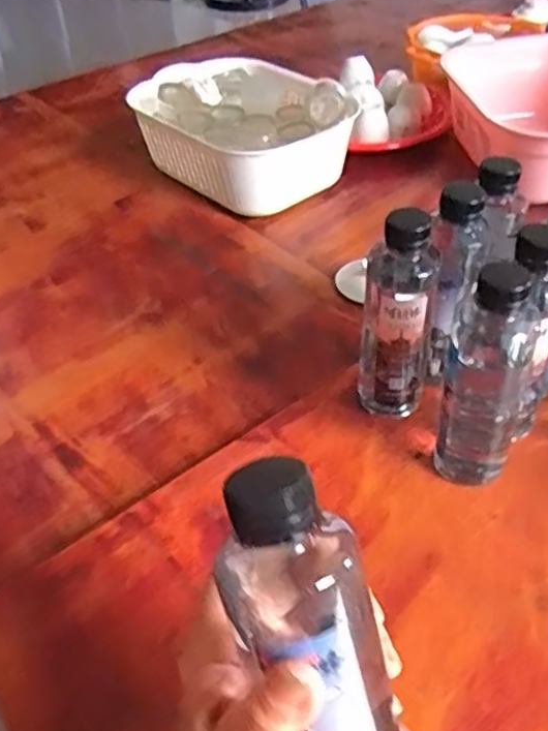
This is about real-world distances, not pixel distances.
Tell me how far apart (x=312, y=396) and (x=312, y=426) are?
0.04 meters

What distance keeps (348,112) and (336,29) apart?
27.80 inches

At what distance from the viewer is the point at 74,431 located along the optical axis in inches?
23.33

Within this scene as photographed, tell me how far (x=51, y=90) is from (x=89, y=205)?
46.0 centimetres

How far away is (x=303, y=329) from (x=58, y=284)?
0.940ft

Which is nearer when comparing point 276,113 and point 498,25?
point 276,113

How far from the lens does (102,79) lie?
118.9 cm

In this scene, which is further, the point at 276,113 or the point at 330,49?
the point at 330,49

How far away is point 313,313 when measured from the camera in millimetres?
699

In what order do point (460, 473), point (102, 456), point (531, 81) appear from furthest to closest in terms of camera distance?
1. point (531, 81)
2. point (102, 456)
3. point (460, 473)

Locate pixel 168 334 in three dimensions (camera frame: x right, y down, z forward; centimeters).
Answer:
(-10.7, -3.1, 68.5)

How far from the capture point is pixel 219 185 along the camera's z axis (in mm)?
847

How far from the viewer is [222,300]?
0.72 meters

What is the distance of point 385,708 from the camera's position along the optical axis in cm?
28.8

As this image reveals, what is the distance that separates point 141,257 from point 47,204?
18.2cm

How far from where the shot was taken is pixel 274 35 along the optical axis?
134.2 cm

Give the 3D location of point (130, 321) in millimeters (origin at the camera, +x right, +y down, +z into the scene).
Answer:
(-148, -46, 701)

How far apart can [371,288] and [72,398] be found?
0.30 metres

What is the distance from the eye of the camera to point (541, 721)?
0.39 metres

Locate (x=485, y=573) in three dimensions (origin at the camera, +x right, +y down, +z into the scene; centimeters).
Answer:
(14.4, 14.2, 46.0)

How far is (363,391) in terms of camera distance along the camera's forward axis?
59.0cm

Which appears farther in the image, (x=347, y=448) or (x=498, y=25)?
(x=498, y=25)

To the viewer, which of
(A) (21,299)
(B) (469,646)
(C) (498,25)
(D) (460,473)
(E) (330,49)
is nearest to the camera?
(B) (469,646)
